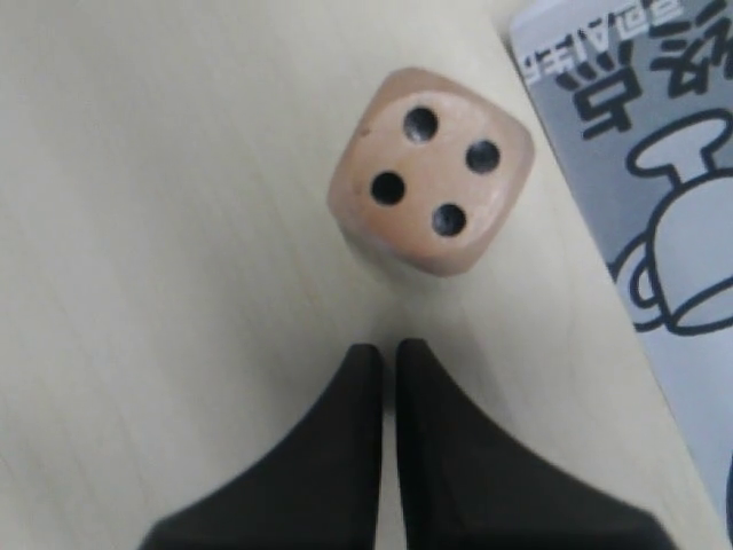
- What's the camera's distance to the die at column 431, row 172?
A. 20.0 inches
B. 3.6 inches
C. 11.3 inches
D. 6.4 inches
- B.
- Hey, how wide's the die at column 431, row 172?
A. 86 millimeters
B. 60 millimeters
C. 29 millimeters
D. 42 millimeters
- C.
